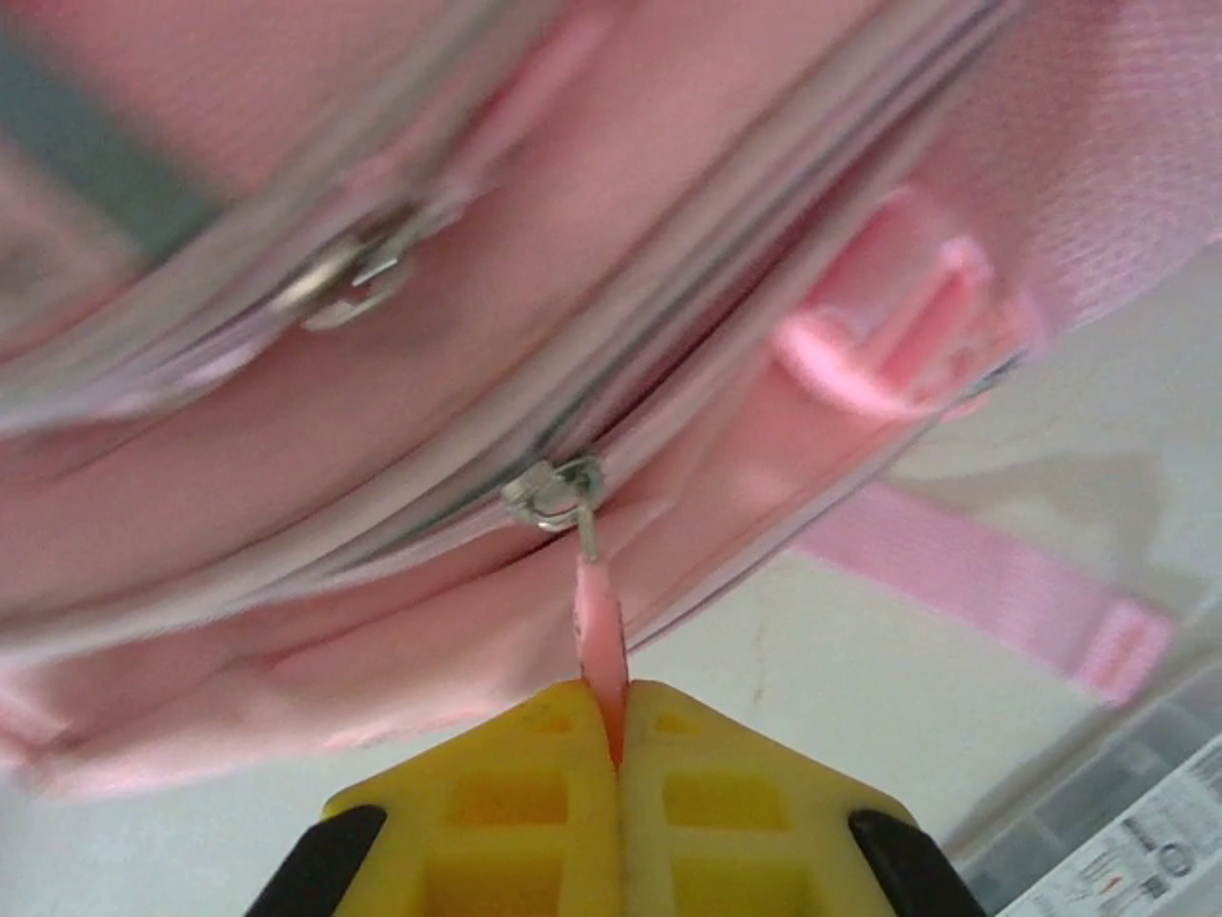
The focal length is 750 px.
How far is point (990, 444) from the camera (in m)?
0.19
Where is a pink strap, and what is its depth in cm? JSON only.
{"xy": [940, 558], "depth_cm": 19.3}
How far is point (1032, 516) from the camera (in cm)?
19.2
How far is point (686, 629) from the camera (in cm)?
19.5
